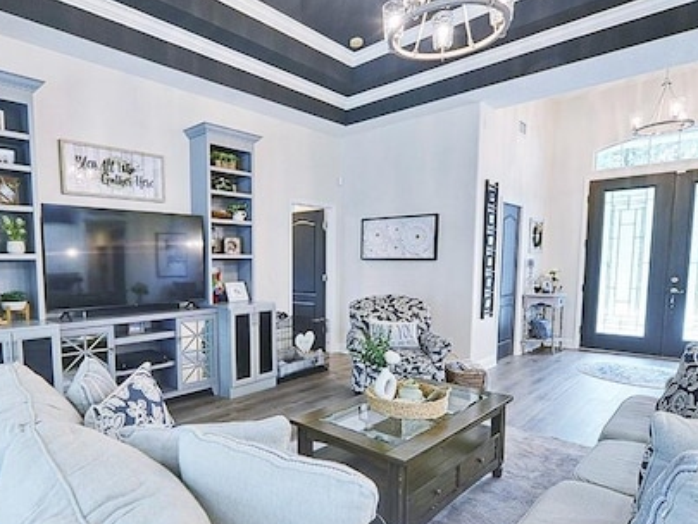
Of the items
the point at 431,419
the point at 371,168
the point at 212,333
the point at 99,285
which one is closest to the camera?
the point at 431,419

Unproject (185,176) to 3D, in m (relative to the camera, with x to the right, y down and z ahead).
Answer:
(-1.63, -0.83, 4.36)

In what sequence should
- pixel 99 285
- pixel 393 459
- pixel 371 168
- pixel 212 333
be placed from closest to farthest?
pixel 393 459, pixel 99 285, pixel 212 333, pixel 371 168

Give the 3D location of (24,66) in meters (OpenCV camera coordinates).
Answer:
(-2.48, -1.49, 3.25)

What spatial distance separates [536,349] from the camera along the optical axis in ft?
23.0

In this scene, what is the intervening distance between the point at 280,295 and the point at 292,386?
1.31 metres

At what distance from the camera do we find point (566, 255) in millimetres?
7280

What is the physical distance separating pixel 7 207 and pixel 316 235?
3941 millimetres

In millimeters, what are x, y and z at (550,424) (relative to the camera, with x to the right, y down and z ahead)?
(1564, 1316, 3807)

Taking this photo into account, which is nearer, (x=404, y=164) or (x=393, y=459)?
(x=393, y=459)

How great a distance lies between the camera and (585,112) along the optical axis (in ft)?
23.3

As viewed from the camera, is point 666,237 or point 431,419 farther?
point 666,237

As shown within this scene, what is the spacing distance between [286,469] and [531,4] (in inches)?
174

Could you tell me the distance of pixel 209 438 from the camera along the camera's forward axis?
3.06 ft

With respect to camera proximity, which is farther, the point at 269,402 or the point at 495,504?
the point at 269,402

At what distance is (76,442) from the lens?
0.87 metres

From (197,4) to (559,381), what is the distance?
5.00 meters

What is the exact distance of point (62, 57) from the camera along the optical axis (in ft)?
11.4

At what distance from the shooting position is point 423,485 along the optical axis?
214 cm

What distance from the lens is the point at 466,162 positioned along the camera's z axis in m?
5.39

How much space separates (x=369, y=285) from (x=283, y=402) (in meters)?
2.52

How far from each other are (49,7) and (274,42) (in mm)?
1918

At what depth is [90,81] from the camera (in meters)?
3.66
